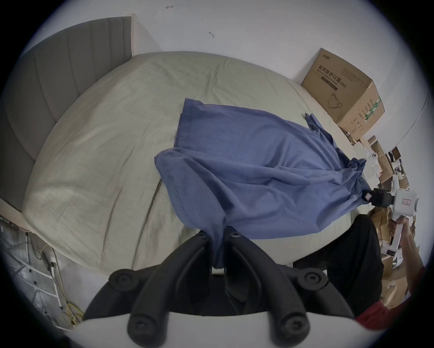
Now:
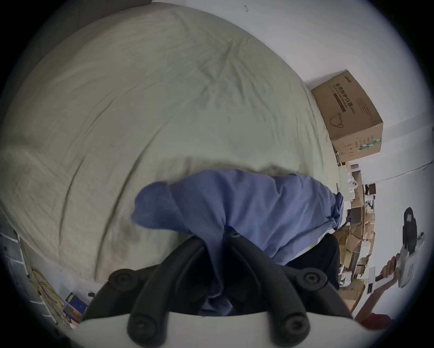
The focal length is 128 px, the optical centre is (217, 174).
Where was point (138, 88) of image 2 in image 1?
[148, 137]
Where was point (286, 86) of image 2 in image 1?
[271, 92]
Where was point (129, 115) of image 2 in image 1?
[147, 156]
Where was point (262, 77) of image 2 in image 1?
[244, 94]
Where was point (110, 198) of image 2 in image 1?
[143, 211]
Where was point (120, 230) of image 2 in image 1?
[151, 232]
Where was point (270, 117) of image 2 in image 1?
[257, 126]
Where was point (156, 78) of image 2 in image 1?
[158, 127]
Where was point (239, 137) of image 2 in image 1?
[231, 151]
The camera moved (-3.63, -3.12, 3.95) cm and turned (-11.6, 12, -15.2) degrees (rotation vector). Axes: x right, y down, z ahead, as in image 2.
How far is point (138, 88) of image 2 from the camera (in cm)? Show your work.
Match in image 1: (148, 137)
Lens distortion: too large to triangulate
Depth ≈ 11.5 cm
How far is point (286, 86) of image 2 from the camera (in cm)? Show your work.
Match in image 1: (271, 92)
Lens distortion: too large to triangulate
Depth ≈ 37.6 cm
